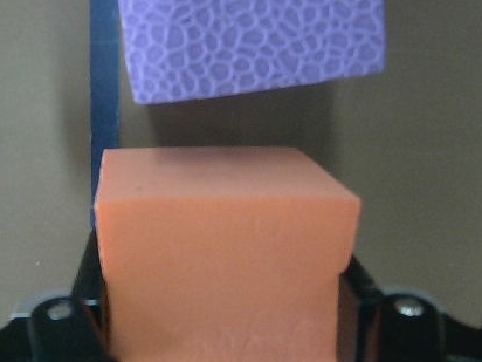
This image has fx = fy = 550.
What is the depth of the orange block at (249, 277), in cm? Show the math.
Actual span ≈ 5.3 cm
Endpoints: (104, 277), (337, 277)
Span in pixels = 337 − 104 = 233 px
Distance = focal length × actual span ÷ span in pixels = 550 × 5.3 ÷ 233 = 12.5 cm
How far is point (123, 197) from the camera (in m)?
0.121
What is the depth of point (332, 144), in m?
0.192
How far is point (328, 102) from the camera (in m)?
0.189
